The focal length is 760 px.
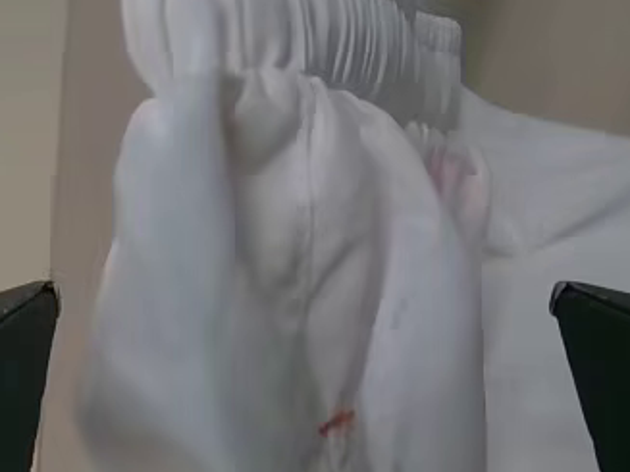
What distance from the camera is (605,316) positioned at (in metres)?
0.097

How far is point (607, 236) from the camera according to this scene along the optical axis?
294 mm

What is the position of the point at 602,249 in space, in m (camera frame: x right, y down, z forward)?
(0.105, 0.005, 0.292)

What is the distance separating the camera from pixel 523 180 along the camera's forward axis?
31.9 centimetres

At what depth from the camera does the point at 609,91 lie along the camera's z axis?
0.333 meters

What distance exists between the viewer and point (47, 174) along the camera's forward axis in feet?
1.581

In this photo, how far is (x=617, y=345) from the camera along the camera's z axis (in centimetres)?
9.5

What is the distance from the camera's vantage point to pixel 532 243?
0.303 meters

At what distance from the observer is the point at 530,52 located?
1.188ft

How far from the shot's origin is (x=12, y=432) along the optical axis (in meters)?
0.080
